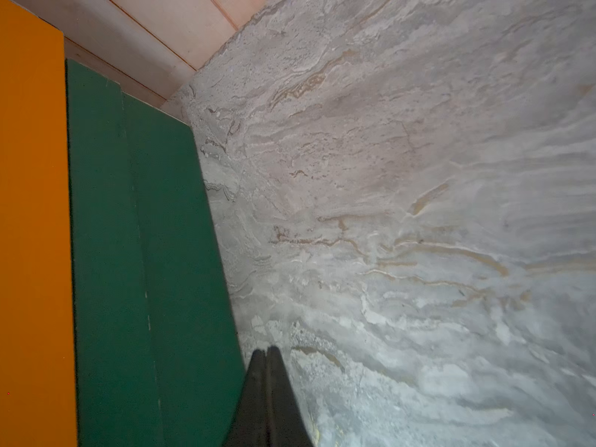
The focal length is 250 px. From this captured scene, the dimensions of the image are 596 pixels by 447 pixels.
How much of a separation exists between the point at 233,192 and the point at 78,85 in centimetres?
14.2

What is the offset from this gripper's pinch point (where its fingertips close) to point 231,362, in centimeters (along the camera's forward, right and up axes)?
(10.6, -4.4, -5.7)

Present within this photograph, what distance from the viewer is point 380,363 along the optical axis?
0.162 metres

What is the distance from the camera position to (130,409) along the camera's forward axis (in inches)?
5.22

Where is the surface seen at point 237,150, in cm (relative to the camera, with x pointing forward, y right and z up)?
(23.7, -6.0, 6.7)

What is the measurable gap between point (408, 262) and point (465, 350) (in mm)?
49

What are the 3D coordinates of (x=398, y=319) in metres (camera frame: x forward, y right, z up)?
(0.160, 0.059, -0.053)

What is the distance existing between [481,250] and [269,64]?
0.209 metres

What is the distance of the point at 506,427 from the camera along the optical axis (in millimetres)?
134

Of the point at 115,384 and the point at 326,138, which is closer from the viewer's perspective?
the point at 115,384

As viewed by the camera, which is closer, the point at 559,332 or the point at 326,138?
the point at 559,332

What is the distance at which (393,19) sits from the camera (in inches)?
6.98

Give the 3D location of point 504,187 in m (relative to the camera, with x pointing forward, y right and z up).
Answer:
(0.143, 0.105, 0.017)

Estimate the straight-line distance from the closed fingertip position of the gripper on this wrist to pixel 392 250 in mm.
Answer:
104

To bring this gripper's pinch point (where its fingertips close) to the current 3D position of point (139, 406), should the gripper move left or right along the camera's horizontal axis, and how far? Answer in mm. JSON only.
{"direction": "left", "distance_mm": 81}

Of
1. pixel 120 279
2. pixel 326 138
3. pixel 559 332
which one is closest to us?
pixel 559 332

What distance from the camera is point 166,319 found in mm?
169

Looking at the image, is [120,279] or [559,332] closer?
[559,332]

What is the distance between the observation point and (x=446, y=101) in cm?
15.9

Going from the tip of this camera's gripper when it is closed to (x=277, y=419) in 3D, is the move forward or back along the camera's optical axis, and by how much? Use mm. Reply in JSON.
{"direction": "back", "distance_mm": 33}

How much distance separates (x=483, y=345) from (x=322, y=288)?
0.090 metres

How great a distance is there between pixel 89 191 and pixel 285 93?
166 mm

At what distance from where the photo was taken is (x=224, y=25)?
0.265 m

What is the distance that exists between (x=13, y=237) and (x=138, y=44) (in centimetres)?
24.9

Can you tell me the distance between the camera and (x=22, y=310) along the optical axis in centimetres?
10.7

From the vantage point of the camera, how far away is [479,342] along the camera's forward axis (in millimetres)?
142

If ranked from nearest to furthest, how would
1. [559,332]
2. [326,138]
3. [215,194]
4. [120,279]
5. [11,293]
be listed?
[11,293], [559,332], [120,279], [326,138], [215,194]
